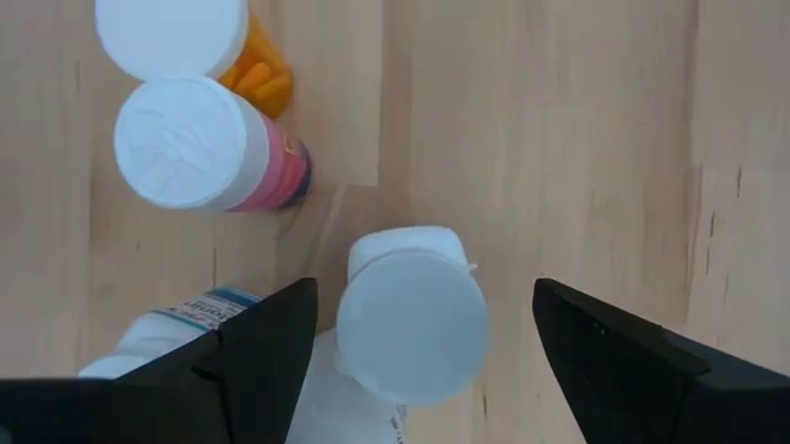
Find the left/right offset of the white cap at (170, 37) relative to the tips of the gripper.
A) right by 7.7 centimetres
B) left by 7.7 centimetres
B) left by 7.7 centimetres
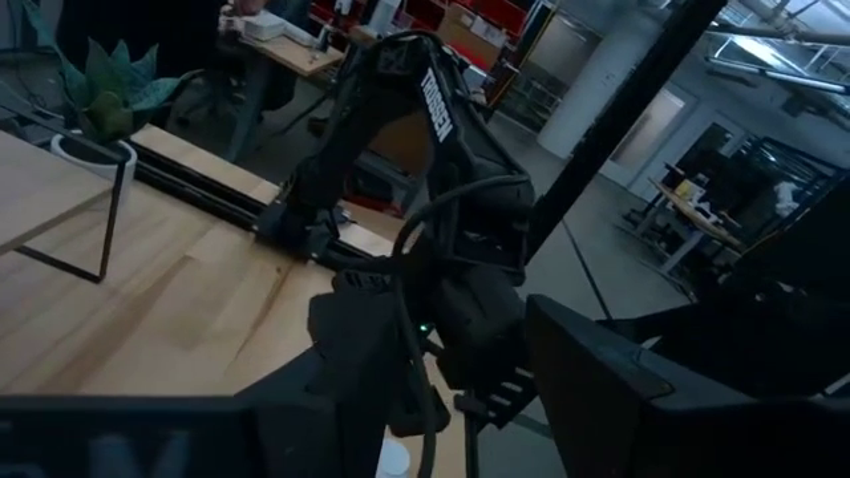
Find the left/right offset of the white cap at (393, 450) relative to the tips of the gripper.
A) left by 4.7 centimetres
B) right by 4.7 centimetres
A) left by 4.7 centimetres
